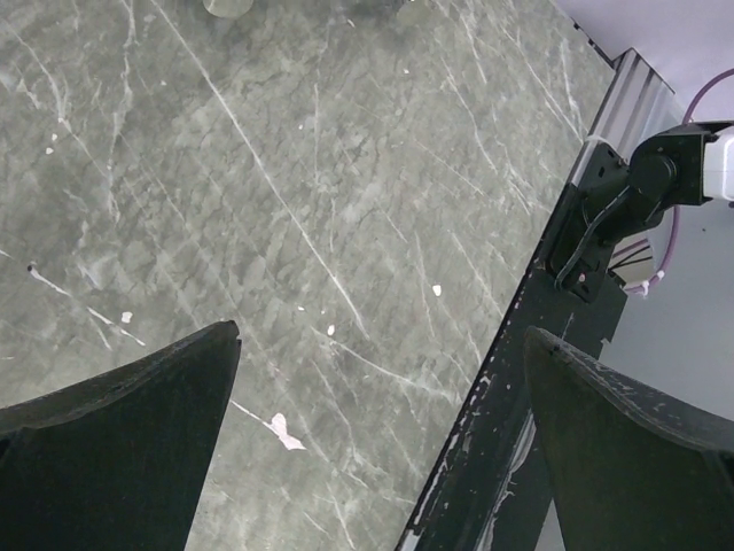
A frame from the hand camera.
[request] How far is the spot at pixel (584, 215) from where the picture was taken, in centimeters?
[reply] The camera is 51.7 cm from the spot at pixel (584, 215).
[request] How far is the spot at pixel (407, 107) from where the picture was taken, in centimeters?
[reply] The camera is 47.4 cm from the spot at pixel (407, 107).
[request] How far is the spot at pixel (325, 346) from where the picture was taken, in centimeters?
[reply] The camera is 38.7 cm from the spot at pixel (325, 346).
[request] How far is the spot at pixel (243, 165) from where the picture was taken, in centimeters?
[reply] The camera is 39.4 cm from the spot at pixel (243, 165).
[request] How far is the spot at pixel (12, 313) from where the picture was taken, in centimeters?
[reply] The camera is 31.3 cm from the spot at pixel (12, 313).
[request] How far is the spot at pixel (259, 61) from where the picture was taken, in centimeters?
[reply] The camera is 42.1 cm from the spot at pixel (259, 61).
